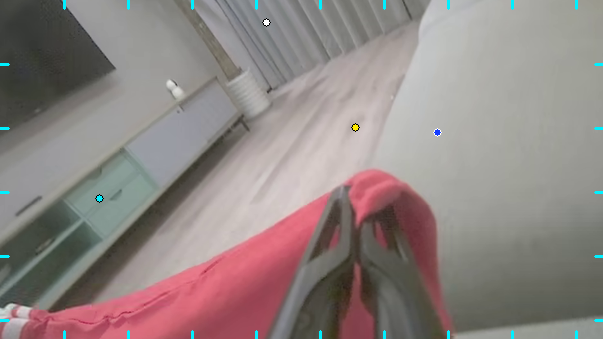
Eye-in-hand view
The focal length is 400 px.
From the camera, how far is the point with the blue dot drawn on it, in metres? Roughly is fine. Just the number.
0.7
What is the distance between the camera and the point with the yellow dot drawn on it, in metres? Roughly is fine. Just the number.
2.0
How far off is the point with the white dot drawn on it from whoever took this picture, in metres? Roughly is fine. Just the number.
4.0
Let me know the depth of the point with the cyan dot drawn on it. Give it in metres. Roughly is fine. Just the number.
2.3
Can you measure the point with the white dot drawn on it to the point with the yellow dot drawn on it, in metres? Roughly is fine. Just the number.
2.4
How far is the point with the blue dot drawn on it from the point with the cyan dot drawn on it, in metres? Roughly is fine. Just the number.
2.0
